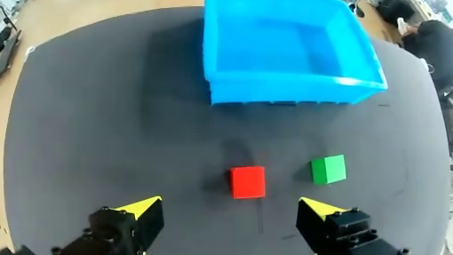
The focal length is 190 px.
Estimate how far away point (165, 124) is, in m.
0.206
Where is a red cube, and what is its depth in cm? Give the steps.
Pixel: (248, 180)
Opposite edges: (230, 182), (266, 182)
Size in the image = 266 - 230 = 36 px
Actual size ≈ 3.4 cm
Distance from the camera = focal length × actual size / size in the image = 190 × 3.4 / 36 = 17.9 cm
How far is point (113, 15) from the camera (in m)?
1.093
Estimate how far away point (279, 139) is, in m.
0.214
